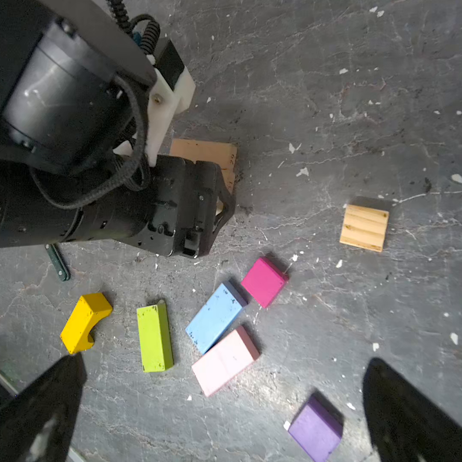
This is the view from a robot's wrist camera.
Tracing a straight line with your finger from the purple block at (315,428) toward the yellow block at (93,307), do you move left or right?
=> left
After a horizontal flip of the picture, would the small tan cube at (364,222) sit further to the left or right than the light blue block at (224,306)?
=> left
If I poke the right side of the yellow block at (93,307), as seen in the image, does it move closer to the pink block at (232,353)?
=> no
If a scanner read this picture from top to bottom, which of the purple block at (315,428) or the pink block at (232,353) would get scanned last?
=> the purple block
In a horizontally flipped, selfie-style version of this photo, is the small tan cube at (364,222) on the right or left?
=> left
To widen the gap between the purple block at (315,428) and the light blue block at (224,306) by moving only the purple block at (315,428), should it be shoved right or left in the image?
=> right
